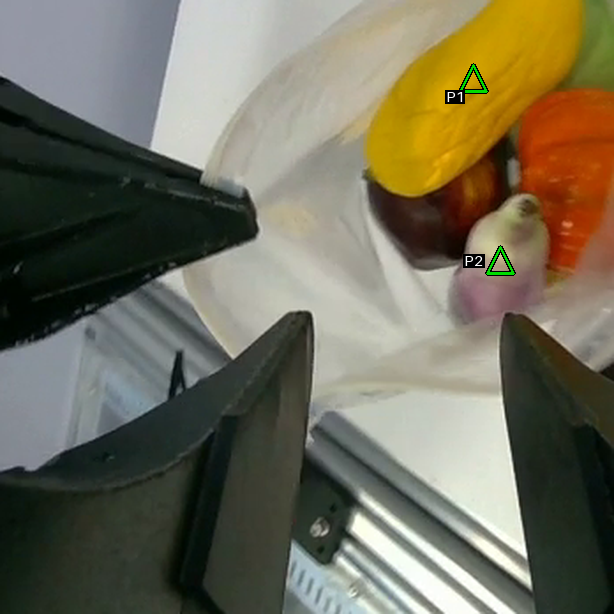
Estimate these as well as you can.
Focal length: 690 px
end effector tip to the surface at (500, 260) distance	0.11 m
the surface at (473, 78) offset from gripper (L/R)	0.03 m to the right
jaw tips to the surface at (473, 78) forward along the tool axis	0.16 m
